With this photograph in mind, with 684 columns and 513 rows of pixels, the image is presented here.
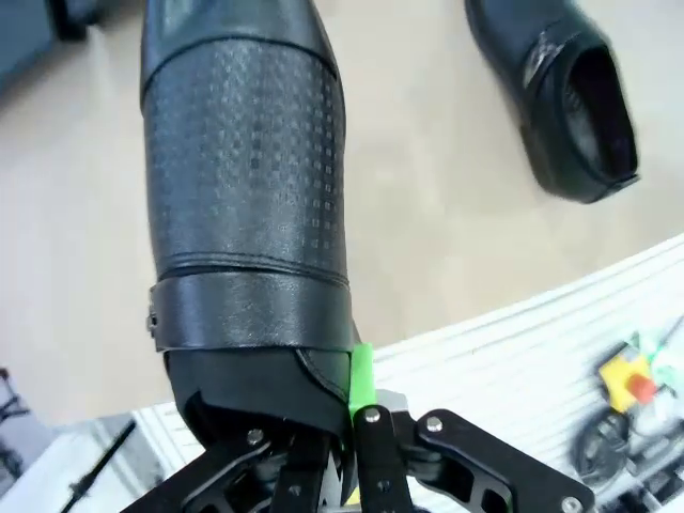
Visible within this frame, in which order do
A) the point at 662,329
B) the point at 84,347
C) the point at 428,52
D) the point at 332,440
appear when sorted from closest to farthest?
the point at 332,440 < the point at 428,52 < the point at 84,347 < the point at 662,329

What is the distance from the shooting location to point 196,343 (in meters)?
0.097

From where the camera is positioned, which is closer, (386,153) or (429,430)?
(429,430)

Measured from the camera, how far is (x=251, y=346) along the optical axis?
99 mm

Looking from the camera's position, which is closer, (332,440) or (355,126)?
(332,440)

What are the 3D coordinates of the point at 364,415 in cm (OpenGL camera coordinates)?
(0.6, -4.5, -10.8)

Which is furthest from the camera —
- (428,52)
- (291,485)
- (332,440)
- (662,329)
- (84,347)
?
(662,329)

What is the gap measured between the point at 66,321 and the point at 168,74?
14.33 inches

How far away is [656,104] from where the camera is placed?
0.307 m

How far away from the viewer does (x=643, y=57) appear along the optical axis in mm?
295

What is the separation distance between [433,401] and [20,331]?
558 millimetres

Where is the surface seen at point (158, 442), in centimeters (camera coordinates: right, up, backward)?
(-29.9, -29.3, -53.5)

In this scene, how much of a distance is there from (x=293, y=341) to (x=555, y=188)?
29.5cm

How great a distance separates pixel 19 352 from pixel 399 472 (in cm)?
49.7

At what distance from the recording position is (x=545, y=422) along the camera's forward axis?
538 mm

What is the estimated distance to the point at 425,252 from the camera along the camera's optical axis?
0.338 m

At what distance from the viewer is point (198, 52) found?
103mm

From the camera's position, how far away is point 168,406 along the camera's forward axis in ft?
1.713

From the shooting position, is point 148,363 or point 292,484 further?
point 148,363

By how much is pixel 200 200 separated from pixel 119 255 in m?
0.290

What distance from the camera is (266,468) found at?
0.327ft

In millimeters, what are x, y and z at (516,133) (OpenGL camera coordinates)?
(158, 118, -317)

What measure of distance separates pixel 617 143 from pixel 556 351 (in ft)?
1.209
